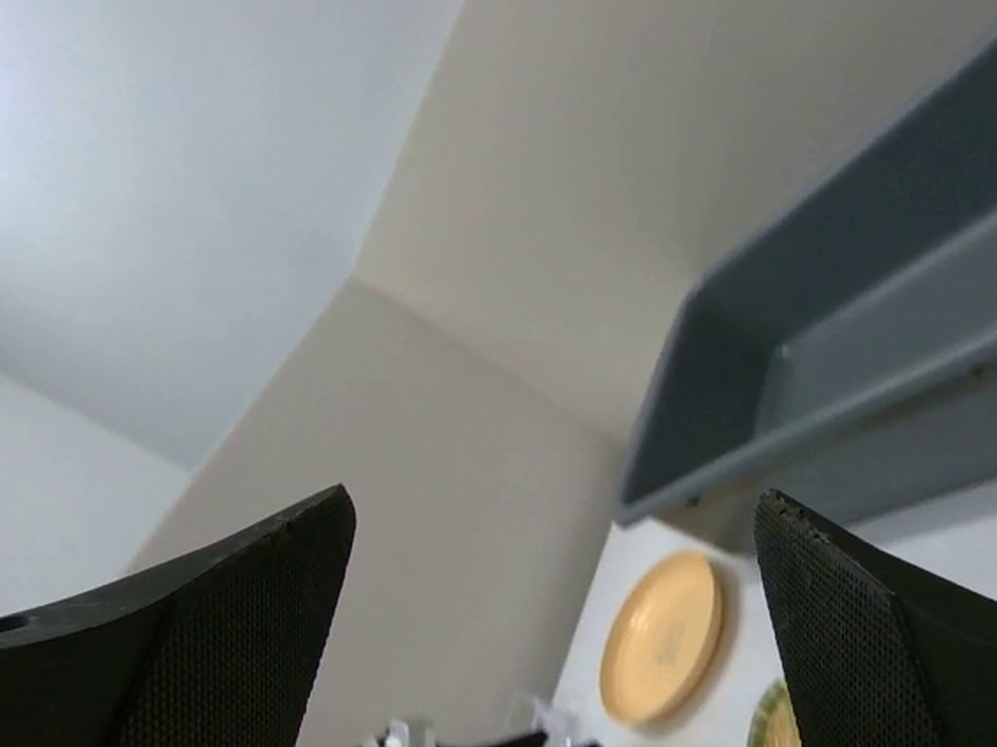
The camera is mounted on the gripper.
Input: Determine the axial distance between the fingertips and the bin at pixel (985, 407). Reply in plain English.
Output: The remaining forward travel before the fingers are even with the bin at pixel (985, 407) is 20.7 cm.
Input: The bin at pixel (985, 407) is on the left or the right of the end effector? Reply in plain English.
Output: To bring the tool in line with the bin at pixel (985, 407), nudge it right.
